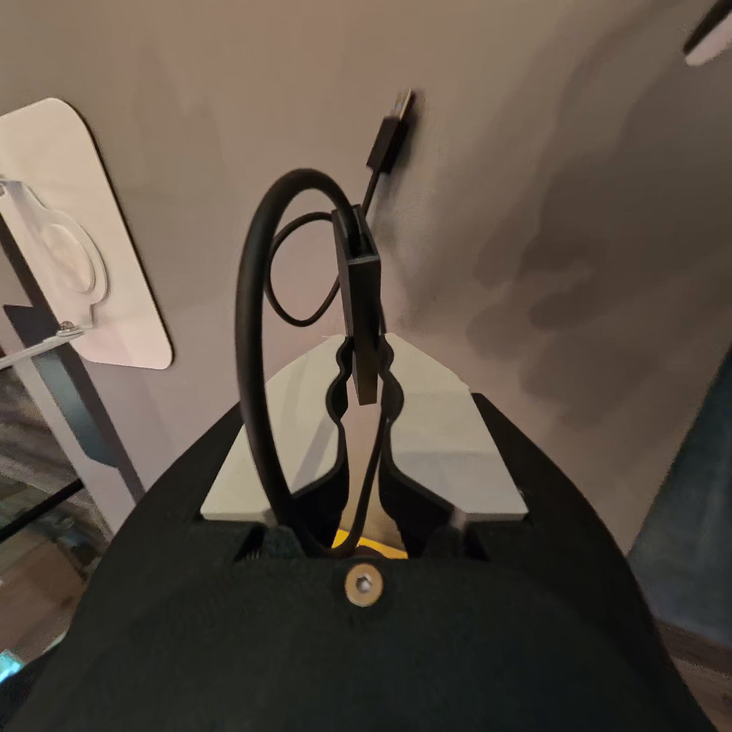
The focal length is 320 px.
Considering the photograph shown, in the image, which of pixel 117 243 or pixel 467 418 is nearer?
pixel 467 418

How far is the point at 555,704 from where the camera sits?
0.04 metres

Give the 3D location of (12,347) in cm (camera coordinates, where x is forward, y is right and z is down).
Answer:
(44.4, -49.3, -2.5)

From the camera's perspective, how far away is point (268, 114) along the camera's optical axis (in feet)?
0.62

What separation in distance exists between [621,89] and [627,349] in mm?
121

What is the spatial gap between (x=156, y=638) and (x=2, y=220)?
48.3 centimetres

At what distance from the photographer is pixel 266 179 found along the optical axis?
20.8 centimetres

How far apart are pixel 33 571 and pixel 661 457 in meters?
4.16

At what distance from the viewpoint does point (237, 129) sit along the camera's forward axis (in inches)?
7.91

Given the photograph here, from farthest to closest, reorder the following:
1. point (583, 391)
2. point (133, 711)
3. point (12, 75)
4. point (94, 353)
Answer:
point (94, 353)
point (12, 75)
point (583, 391)
point (133, 711)

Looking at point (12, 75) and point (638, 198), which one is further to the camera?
point (12, 75)

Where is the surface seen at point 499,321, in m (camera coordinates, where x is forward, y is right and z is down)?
(0.194, 0.082, -0.027)

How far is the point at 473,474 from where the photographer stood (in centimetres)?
7.0

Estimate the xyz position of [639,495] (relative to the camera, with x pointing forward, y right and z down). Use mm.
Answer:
(207, 179, 85)

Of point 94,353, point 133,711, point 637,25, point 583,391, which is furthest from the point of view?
point 94,353

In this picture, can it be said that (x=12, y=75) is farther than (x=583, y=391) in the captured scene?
Yes

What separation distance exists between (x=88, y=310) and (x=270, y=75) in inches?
11.65

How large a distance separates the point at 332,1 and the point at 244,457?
0.22 metres

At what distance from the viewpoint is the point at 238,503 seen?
0.07 m

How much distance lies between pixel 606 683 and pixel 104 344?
17.76 inches

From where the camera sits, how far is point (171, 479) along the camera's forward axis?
6.9 centimetres

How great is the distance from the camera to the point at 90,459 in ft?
1.70

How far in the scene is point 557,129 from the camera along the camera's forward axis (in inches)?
5.82
